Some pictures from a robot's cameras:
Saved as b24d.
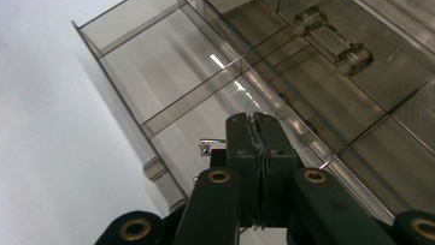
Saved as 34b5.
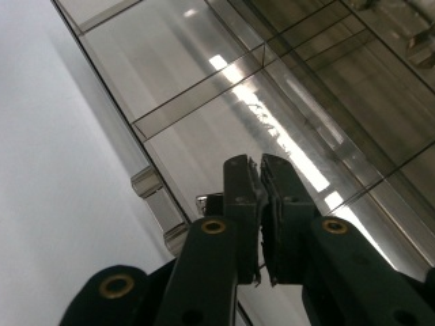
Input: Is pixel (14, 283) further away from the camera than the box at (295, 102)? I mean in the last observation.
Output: No
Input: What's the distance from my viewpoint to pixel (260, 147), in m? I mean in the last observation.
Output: The distance from the camera to pixel (260, 147) is 0.163 m.
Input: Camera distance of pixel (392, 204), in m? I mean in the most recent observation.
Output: By my estimate, pixel (392, 204) is 0.150 m from the camera.
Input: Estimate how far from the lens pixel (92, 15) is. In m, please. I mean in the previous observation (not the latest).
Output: The camera sees pixel (92, 15) at a depth of 0.238 m.
